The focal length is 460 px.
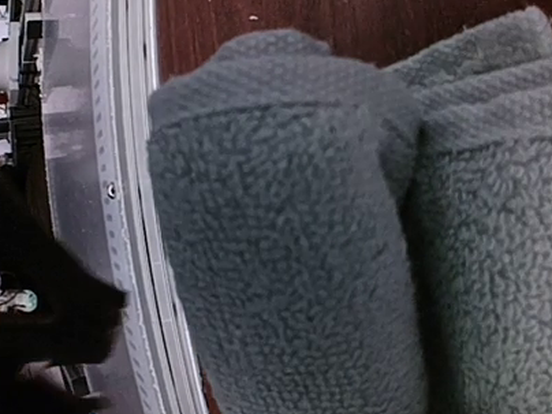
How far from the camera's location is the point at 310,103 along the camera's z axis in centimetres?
5.2

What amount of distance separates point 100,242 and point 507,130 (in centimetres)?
33.1

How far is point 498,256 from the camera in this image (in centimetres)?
5.9

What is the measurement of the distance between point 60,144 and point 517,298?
0.51 metres

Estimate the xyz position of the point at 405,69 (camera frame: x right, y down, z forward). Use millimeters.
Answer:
(22, -24, 76)

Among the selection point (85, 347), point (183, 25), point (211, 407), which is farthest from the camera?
point (211, 407)

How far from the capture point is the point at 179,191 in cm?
5.6

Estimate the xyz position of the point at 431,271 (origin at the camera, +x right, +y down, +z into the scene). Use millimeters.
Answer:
(25, 10, 70)

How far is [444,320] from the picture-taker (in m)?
0.07

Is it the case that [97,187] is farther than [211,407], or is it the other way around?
[97,187]

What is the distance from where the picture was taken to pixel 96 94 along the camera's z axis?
0.983ft

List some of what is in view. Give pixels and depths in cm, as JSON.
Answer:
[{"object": "mint towel", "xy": [287, 320], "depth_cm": 5.6}]

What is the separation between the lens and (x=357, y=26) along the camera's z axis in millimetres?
96

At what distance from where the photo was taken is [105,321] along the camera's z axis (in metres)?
0.10

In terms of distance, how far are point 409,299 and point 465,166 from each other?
0.02 meters

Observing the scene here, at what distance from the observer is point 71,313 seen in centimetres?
9.3
